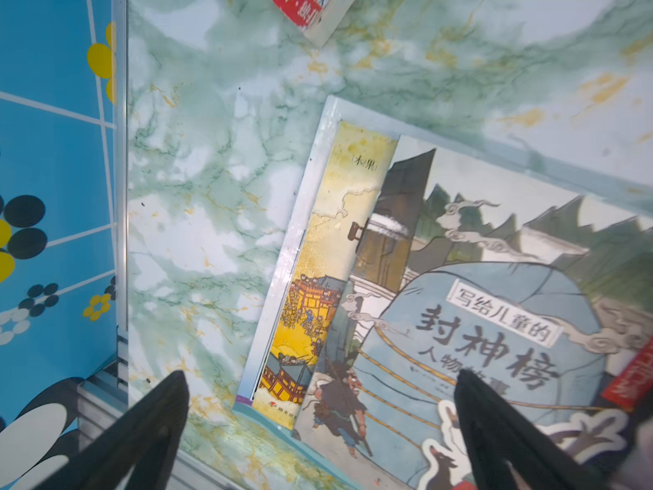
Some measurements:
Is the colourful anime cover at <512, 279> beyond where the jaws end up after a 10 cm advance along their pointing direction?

No

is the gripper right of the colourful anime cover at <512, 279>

No

